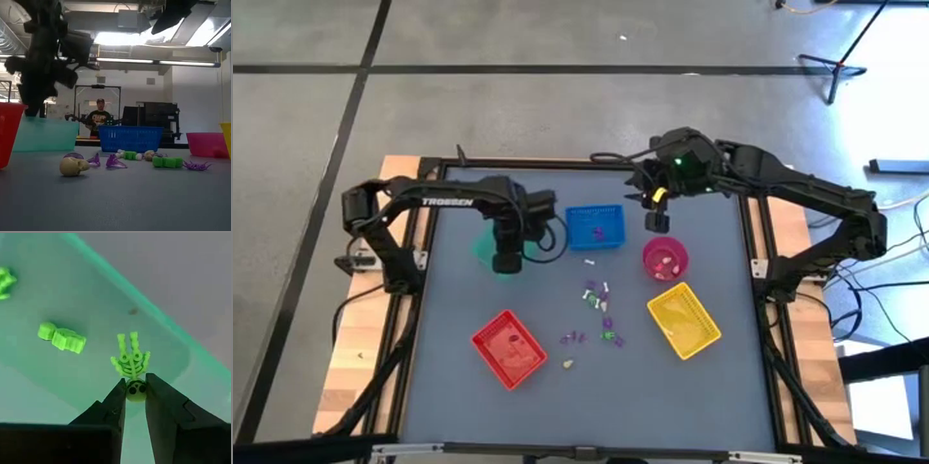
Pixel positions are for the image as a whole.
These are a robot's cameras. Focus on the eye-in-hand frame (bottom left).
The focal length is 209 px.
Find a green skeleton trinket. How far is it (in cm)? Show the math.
Pixel: (132, 364)
Edges: (113, 364), (147, 368)
Size in pixels = sqrt((147 - 113)**2 + (368 - 364)**2) = 34 px
True size ~ 1.7 cm
Depth = focal length * true size / size in pixels = 209 * 1.7 / 34 = 10.5 cm
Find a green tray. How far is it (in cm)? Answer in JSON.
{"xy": [205, 364], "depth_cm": 17.2}
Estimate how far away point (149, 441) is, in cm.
20.8
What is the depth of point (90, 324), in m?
0.156
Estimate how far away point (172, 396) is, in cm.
7.9
